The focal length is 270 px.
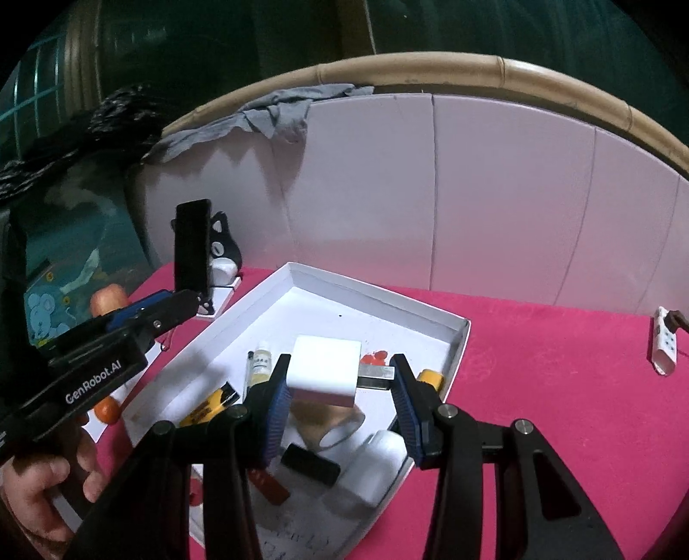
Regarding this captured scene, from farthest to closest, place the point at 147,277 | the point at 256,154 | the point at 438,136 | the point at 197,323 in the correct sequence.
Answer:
the point at 147,277, the point at 197,323, the point at 256,154, the point at 438,136

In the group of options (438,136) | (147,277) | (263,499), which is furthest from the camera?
(147,277)

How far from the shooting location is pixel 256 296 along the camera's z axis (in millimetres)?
325

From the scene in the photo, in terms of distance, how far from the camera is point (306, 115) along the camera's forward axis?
0.816 feet

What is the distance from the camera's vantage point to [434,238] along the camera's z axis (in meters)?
0.299

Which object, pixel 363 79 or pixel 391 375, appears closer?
pixel 391 375

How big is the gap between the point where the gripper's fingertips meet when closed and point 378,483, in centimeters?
10.2

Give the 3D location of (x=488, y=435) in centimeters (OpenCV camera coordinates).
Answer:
(4.9, 4.8, 6.8)

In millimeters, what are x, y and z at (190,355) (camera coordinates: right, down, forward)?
(-170, 72, 260)

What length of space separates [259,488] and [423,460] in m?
0.176

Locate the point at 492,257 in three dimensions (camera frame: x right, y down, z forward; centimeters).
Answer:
(18.4, -4.1, 28.4)

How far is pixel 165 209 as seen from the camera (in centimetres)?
41.3

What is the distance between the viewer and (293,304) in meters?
0.351

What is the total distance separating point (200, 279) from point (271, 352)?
0.513 feet

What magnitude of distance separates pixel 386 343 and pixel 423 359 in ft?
0.145

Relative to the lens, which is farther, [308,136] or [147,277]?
[147,277]

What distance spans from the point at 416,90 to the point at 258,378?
0.353 m

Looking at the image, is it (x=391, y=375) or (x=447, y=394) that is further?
(x=447, y=394)

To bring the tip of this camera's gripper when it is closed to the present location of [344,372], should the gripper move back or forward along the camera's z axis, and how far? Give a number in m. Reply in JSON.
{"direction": "back", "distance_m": 0.032}

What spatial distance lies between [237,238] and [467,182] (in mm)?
341

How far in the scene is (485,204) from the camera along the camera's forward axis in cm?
25.1

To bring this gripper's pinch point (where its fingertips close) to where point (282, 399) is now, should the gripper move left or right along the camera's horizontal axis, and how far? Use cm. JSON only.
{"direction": "left", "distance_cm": 2.3}

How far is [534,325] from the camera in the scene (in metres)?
0.266

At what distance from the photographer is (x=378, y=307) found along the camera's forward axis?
12.12 inches

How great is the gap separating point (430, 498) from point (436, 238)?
0.895ft

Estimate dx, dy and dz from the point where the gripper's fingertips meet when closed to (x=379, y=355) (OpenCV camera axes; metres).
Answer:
(0.039, 0.031, 0.143)

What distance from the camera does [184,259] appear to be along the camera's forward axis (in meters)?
0.343
